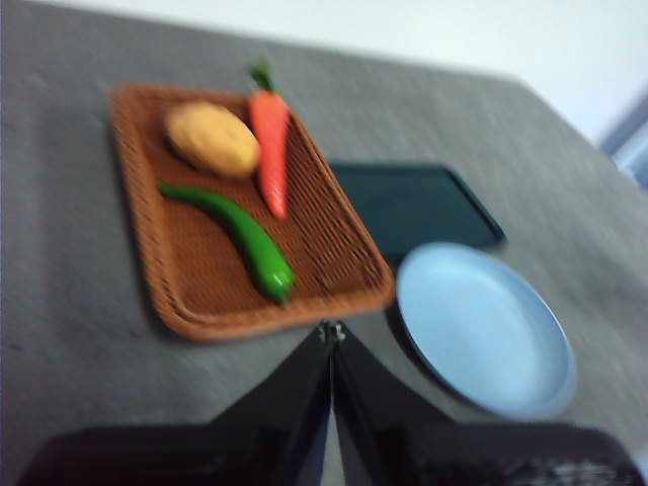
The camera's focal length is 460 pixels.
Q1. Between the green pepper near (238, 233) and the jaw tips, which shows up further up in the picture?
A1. The green pepper near (238, 233).

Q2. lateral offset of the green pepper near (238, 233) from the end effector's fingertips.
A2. Left: 0.08 metres.

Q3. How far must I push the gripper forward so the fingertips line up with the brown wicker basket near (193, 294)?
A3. 0.22 metres.

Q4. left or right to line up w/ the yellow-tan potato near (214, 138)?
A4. Left.

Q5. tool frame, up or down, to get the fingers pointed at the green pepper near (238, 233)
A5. Down.

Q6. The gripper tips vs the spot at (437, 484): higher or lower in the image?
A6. Higher.

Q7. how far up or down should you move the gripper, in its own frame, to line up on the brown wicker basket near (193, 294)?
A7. Down: 0.10 metres.

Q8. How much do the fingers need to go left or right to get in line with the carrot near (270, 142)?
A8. Left: 0.06 metres.

